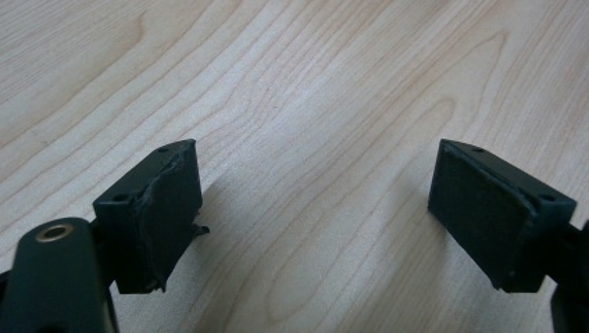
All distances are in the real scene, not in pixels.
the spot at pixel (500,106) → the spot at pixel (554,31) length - 55 millimetres
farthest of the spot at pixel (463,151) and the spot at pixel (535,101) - the spot at pixel (535,101)
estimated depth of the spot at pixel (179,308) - 87 millimetres
